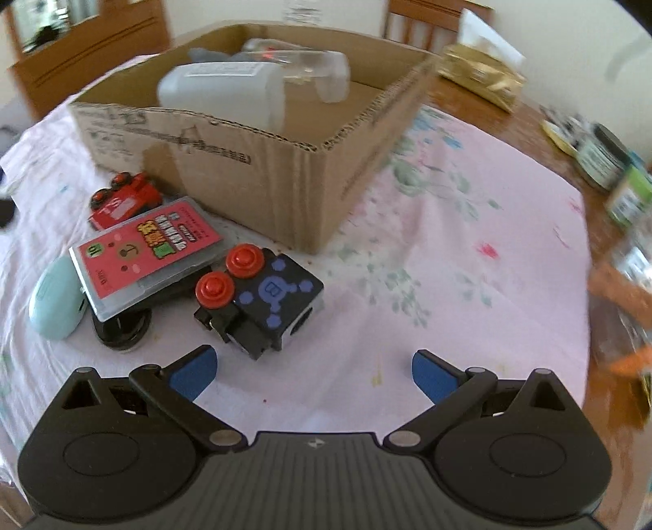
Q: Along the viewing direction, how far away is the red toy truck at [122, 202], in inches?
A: about 6 in
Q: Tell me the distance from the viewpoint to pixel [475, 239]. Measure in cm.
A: about 20 cm
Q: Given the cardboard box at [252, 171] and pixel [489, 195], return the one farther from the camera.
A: pixel [489, 195]
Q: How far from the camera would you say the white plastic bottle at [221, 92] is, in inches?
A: about 6 in
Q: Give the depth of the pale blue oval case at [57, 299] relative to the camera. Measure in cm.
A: about 14 cm
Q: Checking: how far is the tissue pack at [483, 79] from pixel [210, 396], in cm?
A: about 49 cm
